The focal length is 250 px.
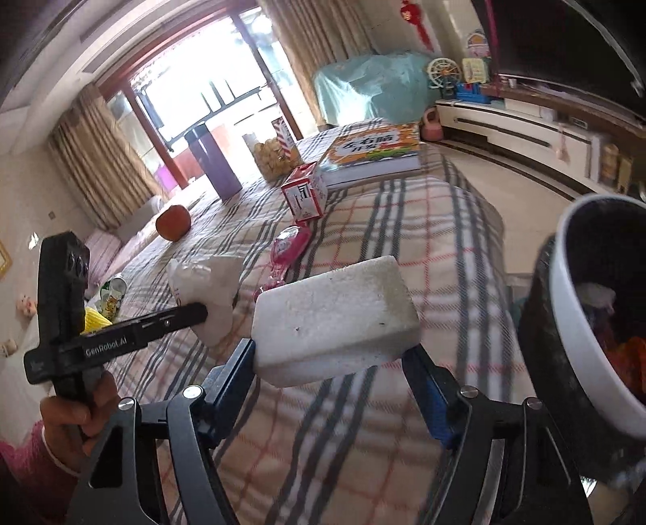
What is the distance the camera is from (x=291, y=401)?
0.457 feet

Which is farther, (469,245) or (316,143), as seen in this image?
(316,143)

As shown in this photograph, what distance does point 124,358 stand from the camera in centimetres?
26.4

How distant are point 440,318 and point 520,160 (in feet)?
4.76

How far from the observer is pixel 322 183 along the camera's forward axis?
29.5 cm

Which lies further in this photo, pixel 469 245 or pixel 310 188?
pixel 310 188

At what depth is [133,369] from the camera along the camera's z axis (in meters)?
0.24

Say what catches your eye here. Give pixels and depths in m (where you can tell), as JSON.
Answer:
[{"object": "white foam block", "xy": [335, 319], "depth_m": 0.105}, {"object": "white trash bin", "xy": [585, 315]}, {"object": "red-and-white carton", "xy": [305, 194], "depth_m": 0.246}]

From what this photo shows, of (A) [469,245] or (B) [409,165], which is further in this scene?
(B) [409,165]

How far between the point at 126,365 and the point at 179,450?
12.80 inches

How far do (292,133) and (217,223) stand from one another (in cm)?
228.9

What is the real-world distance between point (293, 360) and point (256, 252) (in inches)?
7.97

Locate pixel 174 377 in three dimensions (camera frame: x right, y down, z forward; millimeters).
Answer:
(-152, 99, 197)

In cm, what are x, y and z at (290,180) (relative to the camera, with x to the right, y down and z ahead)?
(-4.3, -10.9, 26.5)

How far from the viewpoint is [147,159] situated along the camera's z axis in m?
2.01

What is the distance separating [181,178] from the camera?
217.7cm

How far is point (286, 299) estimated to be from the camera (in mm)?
122

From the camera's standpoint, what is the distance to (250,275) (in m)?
0.25
